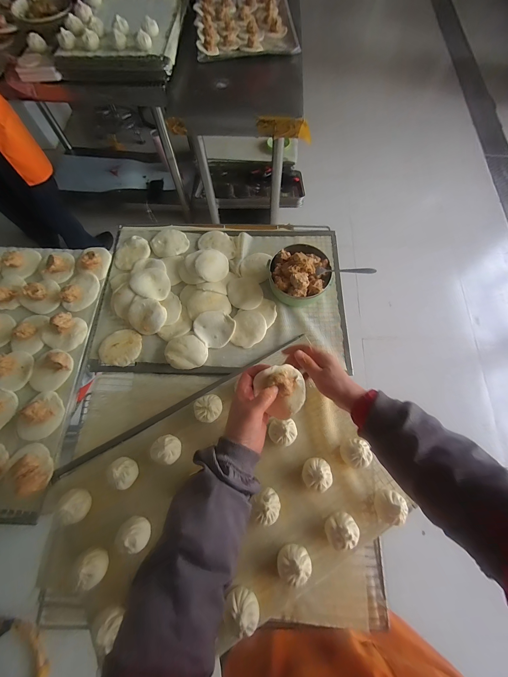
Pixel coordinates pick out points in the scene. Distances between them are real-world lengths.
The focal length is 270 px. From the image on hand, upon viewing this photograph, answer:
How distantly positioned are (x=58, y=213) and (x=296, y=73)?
1255 millimetres

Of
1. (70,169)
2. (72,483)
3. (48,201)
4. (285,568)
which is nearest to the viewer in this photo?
(285,568)

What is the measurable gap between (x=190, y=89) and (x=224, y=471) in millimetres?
1285

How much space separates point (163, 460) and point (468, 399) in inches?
65.02

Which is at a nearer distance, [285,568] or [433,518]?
[433,518]

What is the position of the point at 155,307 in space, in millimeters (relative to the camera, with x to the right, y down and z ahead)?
(-230, -73, 620)

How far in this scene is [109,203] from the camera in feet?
5.731

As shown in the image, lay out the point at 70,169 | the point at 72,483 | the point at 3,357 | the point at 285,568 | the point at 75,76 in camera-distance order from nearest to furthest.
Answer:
the point at 285,568 → the point at 72,483 → the point at 3,357 → the point at 75,76 → the point at 70,169

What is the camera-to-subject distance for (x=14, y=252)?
2.210 ft

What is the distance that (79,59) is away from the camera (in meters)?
0.921

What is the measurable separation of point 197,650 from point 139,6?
1.768m

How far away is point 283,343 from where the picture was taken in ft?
2.041

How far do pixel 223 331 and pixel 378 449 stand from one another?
1.277 ft

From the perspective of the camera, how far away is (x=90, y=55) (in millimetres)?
920

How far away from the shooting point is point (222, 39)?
1.063 metres

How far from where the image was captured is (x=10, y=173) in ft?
3.640

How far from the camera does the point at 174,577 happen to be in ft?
0.862

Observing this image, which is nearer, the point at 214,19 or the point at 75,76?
the point at 75,76

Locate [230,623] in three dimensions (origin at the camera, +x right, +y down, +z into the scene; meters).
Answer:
(-0.037, 0.447, 0.417)

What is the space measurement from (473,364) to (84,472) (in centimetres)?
179.8

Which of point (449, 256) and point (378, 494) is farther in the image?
point (449, 256)

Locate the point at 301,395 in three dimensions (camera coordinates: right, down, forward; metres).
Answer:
(0.075, 0.091, 0.421)

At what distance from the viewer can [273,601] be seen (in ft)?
1.490
